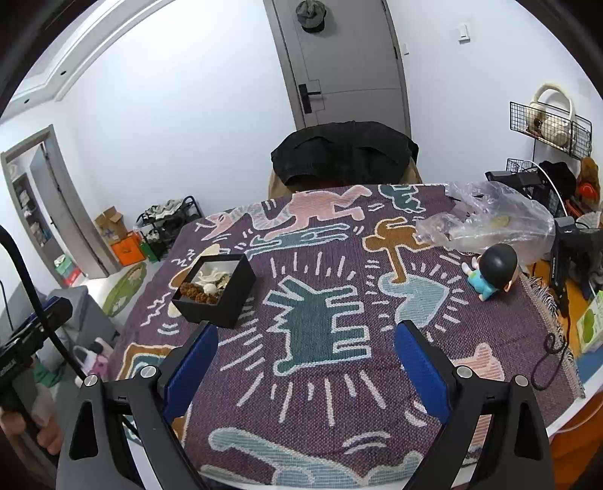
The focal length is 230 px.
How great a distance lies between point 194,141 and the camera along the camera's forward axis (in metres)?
1.556

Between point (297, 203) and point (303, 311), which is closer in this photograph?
point (303, 311)

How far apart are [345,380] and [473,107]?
1.190 metres

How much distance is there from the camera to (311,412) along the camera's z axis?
223 millimetres

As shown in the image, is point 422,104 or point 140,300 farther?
point 422,104

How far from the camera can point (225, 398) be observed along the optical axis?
0.252 metres

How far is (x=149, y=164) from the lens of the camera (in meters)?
1.634

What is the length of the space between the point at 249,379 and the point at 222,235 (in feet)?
1.349

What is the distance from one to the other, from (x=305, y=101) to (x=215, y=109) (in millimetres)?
689

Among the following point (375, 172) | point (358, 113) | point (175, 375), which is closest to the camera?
point (175, 375)

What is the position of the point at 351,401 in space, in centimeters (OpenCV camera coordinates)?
(5.2, 16.0, 22.5)

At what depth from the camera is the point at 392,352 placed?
259mm

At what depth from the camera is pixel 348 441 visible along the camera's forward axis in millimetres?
188

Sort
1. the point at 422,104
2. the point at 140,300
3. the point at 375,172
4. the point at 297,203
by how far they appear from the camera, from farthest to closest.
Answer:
the point at 422,104, the point at 375,172, the point at 297,203, the point at 140,300

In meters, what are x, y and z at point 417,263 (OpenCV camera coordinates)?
(0.192, 0.006, 0.367)

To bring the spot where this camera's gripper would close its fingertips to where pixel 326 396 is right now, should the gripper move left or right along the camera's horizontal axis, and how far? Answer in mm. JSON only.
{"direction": "right", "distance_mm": 24}

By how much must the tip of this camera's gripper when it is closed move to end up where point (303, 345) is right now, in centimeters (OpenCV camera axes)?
(-0.4, 7.9, 16.8)

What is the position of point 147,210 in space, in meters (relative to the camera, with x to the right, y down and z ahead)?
(-1.480, -0.465, 1.782)

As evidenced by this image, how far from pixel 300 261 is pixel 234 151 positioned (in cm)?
158.3

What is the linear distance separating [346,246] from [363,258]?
5.1cm

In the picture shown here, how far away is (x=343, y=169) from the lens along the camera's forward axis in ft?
2.372

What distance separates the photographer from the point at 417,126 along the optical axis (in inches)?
53.24

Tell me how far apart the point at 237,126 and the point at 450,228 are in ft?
5.537

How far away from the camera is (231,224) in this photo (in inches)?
24.15

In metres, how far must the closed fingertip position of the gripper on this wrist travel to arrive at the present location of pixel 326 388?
0.165

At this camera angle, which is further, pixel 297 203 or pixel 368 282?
pixel 297 203

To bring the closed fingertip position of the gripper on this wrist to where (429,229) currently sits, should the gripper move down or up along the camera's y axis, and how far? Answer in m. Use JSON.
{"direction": "up", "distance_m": 0.090}
